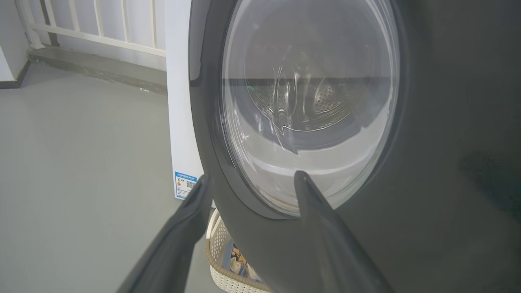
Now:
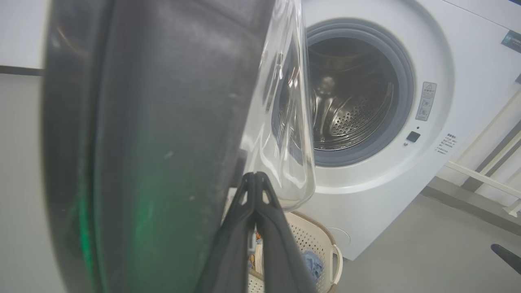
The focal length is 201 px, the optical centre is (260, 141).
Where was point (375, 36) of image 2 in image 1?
out of view
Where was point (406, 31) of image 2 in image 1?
out of view
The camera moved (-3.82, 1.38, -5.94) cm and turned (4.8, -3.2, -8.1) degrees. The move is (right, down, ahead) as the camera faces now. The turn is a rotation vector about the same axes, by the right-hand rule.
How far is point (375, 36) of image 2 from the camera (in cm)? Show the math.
Same point in image 1: out of view, so can't triangulate
Depth: about 38.7 cm
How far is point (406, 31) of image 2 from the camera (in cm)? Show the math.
Same point in image 1: out of view, so can't triangulate
Depth: about 36.7 cm
